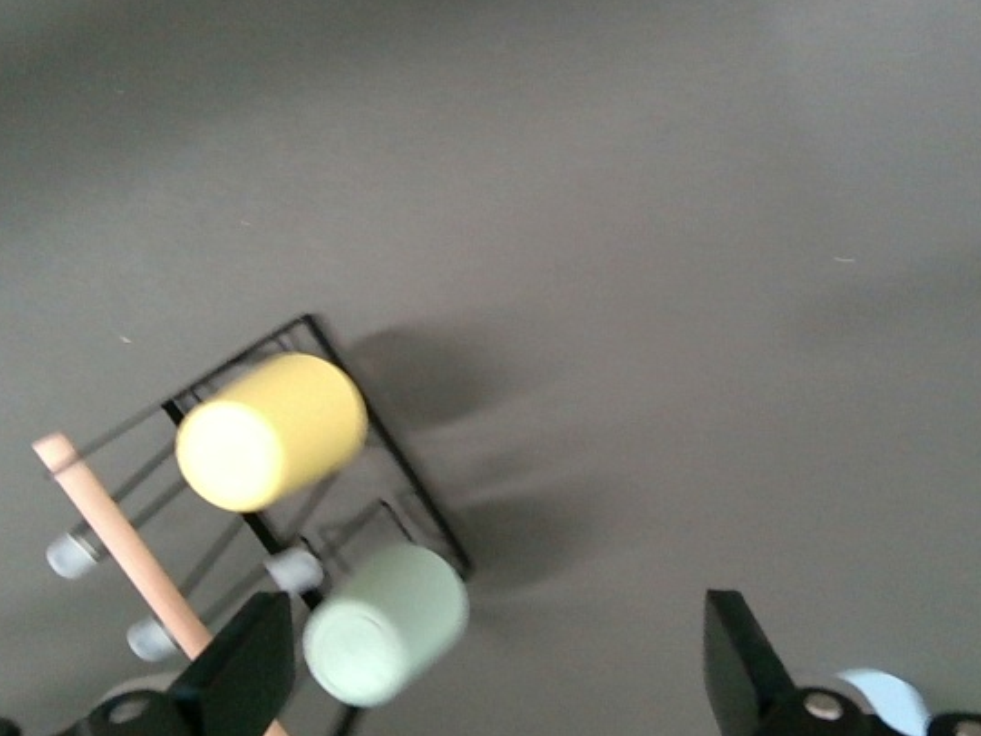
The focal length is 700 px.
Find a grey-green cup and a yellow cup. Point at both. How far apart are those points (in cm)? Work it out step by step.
Grey-green cup: at (387, 624), depth ≈ 36.1 cm
Yellow cup: at (272, 430), depth ≈ 34.7 cm
Offset across the image ≈ 11.5 cm
Depth offset = 36.1 - 34.7 = 1.4 cm
Straight-line distance = √(offset across the image² + depth offset²) = √(11.5² + 1.4²) = 11.6 cm
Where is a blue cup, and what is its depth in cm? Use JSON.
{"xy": [880, 697], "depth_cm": 51.4}
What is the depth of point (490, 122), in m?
0.44
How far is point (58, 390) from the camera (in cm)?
51.7
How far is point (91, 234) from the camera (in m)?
0.48
